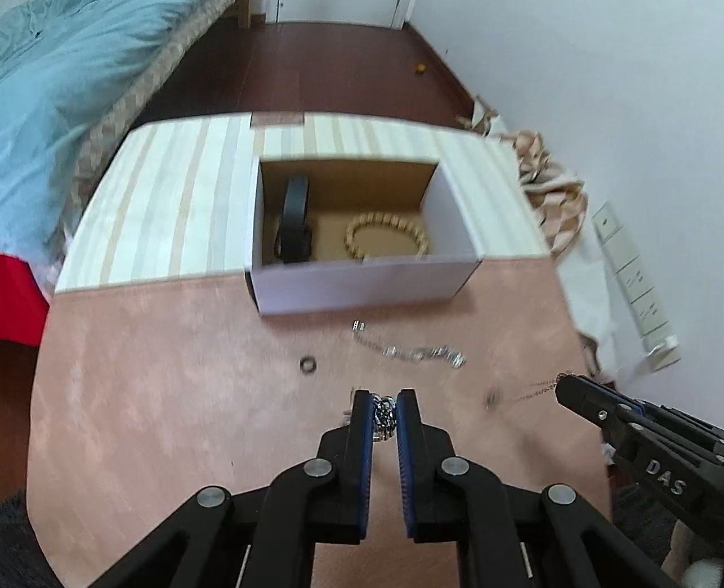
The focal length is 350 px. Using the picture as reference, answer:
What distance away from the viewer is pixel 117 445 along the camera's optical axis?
0.21m

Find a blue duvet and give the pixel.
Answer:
[53, 96]

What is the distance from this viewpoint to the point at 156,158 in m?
0.36

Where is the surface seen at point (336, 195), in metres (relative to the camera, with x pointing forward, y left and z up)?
(0.333, 0.026, 0.098)

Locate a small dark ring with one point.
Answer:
(307, 364)

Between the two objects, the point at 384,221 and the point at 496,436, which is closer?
the point at 496,436

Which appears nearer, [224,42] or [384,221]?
[384,221]

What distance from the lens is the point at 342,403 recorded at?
259 mm

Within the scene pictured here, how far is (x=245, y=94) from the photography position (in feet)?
3.92

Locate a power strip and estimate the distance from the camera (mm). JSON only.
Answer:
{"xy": [633, 275], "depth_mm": 650}

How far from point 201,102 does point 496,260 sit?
4.425ft

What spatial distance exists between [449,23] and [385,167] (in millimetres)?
1725

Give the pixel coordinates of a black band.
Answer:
[293, 220]

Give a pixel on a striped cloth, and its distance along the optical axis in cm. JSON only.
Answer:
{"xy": [177, 209], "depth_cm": 32.6}

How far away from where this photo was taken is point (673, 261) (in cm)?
52.9

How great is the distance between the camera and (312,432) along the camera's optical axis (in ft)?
0.80

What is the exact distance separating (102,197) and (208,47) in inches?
70.24

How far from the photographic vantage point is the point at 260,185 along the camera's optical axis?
0.29 metres

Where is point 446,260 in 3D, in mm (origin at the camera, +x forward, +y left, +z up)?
(255, -63, 26)

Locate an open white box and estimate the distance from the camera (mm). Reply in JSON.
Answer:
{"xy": [363, 275], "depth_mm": 255}

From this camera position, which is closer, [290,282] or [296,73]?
[290,282]

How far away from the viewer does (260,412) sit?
0.24 m

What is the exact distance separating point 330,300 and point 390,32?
237.5 cm
